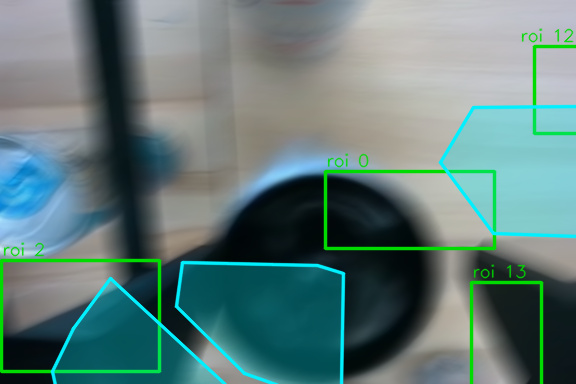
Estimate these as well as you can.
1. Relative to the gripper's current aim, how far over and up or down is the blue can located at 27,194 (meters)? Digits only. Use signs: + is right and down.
-0.126, -0.008
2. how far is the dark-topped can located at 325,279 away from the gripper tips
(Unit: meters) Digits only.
0.017
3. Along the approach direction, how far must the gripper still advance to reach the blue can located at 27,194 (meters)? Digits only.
0.036
